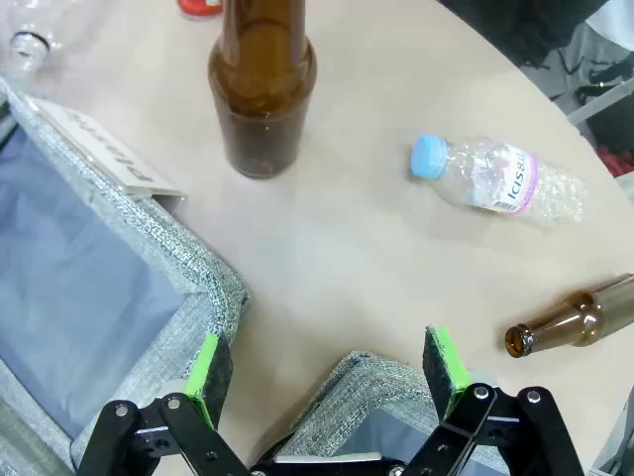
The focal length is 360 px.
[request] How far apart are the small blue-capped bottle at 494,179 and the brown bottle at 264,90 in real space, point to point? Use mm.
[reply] around 178 mm
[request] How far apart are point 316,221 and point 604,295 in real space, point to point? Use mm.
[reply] around 274 mm
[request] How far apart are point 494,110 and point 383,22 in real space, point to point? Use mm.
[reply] around 137 mm
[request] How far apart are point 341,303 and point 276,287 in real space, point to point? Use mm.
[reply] around 48 mm
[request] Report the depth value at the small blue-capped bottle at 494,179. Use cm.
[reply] around 23.8 cm
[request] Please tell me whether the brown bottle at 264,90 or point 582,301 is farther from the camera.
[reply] point 582,301
